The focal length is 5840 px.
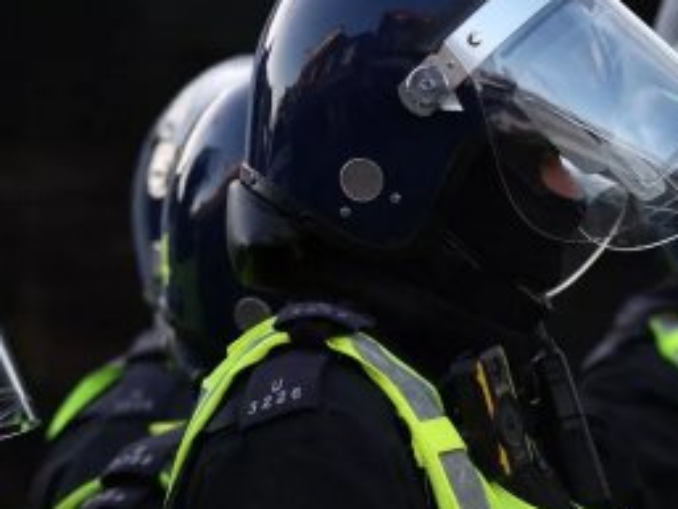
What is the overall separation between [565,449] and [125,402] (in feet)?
7.69

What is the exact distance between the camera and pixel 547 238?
5937 mm

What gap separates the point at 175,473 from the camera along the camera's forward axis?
5617 mm

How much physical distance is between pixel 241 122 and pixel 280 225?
1885mm

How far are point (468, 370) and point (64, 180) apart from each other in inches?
195

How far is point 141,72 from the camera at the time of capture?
10620mm

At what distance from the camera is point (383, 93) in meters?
5.78

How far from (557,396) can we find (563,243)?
0.53 feet

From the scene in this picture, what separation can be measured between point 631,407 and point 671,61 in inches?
104

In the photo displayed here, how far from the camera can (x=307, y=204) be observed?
5.85 metres

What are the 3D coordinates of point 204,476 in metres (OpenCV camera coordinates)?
(-0.12, 0.21, 5.42)

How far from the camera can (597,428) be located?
21.2ft

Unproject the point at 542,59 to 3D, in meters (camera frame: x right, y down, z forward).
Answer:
(0.20, -0.20, 5.85)

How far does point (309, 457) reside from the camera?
527 cm

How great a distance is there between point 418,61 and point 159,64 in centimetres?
485

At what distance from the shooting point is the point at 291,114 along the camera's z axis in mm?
5871

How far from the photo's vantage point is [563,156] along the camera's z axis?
588 cm

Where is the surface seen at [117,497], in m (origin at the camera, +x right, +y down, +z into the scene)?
(-0.26, 0.28, 6.75)
